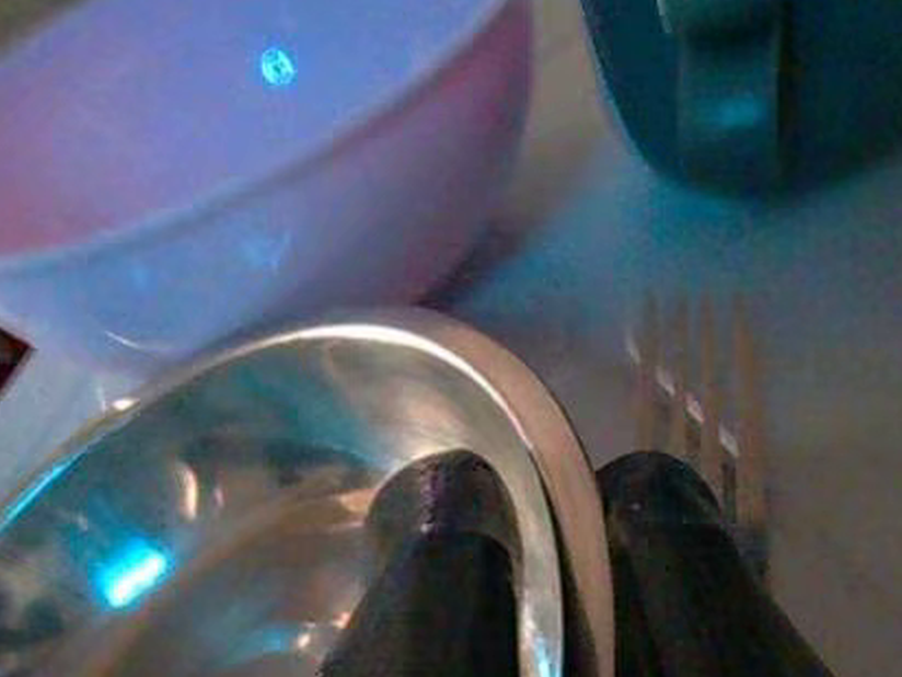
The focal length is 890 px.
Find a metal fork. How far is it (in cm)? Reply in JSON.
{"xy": [708, 426], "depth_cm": 14.1}
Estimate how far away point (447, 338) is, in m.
0.124
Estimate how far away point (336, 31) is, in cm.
20.5
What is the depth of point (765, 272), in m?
0.158
